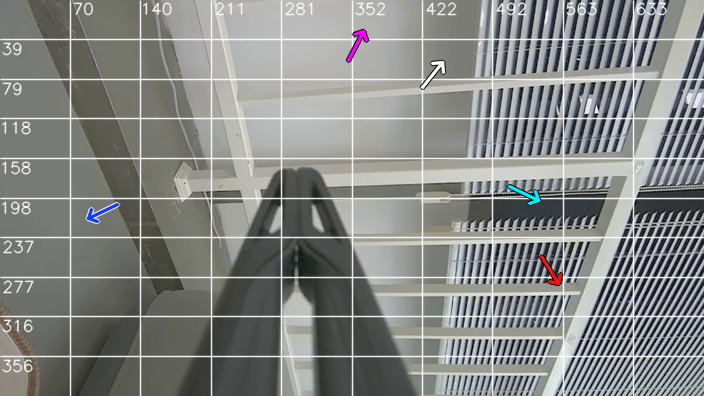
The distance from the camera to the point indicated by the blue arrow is 68 centimetres.
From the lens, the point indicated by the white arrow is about 103 centimetres away.
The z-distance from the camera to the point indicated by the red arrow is 122 centimetres.
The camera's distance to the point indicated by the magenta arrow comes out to 97 centimetres.
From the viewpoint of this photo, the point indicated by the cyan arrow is 109 centimetres away.
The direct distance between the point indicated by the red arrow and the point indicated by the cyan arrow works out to 28 centimetres.
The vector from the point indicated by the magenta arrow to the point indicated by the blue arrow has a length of 74 centimetres.
